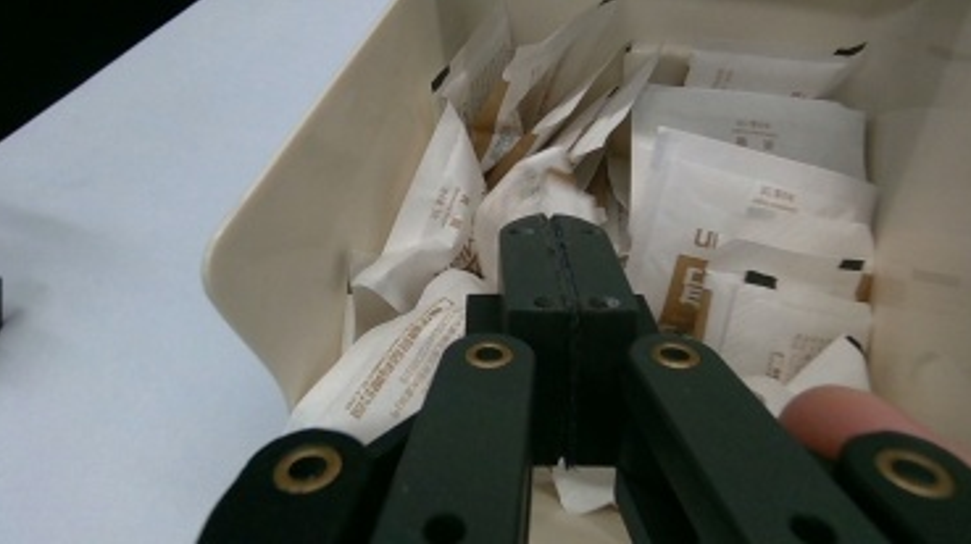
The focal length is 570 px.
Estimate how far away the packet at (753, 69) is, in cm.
16.0
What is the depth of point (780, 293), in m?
0.130
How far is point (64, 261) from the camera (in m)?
0.278
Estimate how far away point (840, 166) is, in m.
0.160
